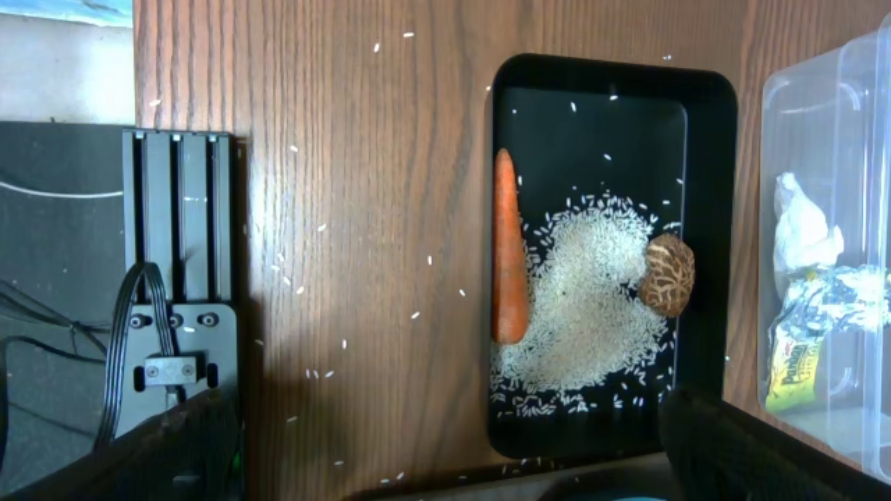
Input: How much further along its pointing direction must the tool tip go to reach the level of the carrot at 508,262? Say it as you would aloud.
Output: eight inches
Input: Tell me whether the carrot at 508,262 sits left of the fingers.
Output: no
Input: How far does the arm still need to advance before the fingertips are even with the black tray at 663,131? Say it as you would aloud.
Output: eleven inches
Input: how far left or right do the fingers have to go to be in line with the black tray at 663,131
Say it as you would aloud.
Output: right: seven inches
